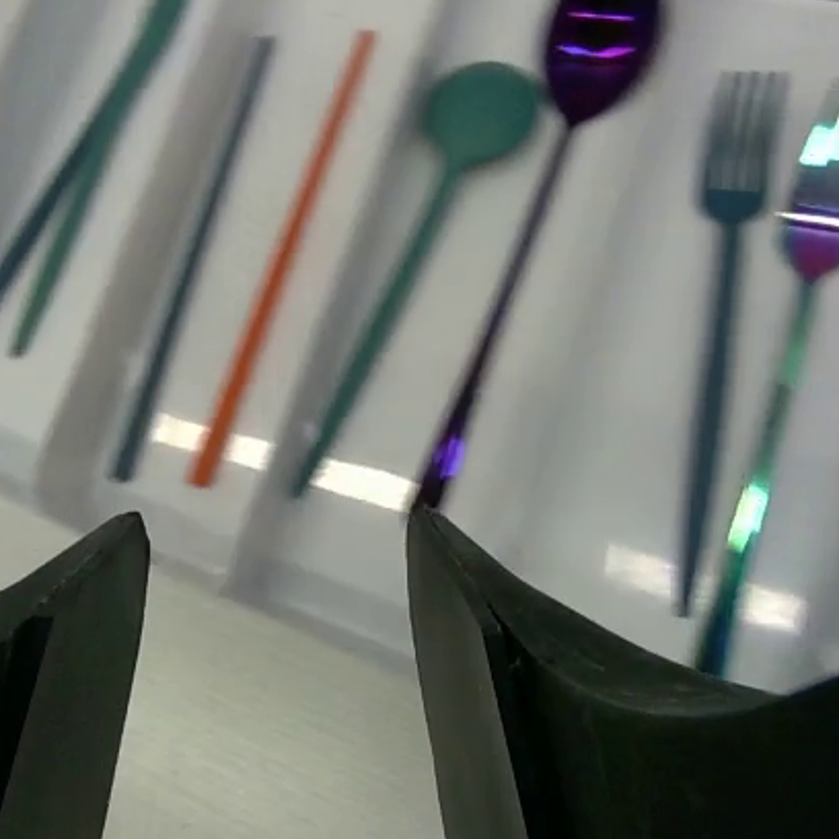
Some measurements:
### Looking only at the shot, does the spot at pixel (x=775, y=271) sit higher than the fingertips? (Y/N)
Y.

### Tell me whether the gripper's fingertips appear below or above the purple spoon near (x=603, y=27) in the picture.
In the picture, the gripper's fingertips are below the purple spoon near (x=603, y=27).

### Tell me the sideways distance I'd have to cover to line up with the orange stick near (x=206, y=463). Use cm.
Roughly 3 cm to the left.

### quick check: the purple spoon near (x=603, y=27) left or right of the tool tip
It's right for the purple spoon near (x=603, y=27).

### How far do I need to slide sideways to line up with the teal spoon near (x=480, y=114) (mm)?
69 mm to the right, more or less.

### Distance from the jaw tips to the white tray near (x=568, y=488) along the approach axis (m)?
Around 0.07 m forward.

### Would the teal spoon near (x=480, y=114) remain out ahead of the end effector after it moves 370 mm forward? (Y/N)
N.

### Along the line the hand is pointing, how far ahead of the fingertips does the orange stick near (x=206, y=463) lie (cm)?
Looks like 10 cm.

